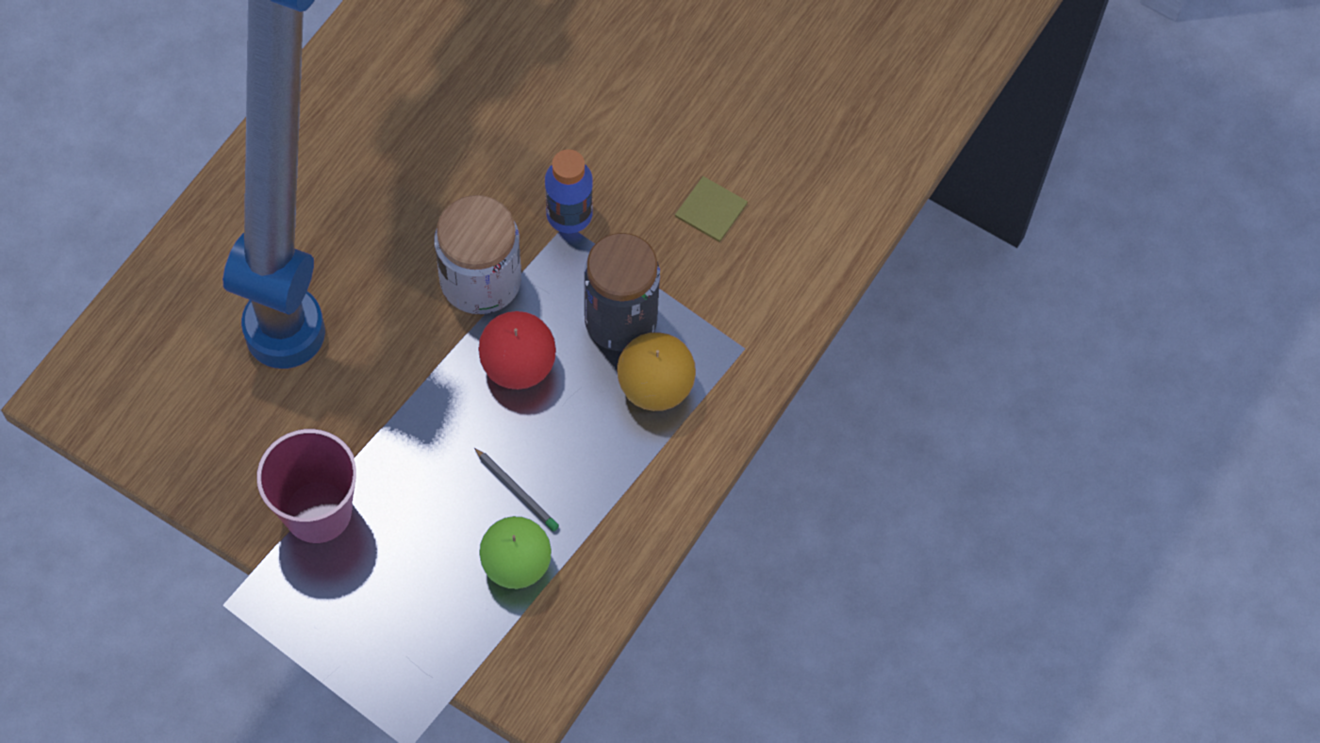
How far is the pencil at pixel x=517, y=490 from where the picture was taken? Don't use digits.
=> two hundred twelve centimetres
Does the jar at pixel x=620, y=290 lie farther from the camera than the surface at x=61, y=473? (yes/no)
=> no
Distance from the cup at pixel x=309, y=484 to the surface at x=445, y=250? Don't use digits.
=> twenty-four centimetres
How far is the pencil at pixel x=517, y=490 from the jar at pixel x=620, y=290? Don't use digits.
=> twenty-one centimetres
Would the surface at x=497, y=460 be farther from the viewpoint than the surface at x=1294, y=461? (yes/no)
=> no
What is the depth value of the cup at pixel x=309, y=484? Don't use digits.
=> two hundred twelve centimetres
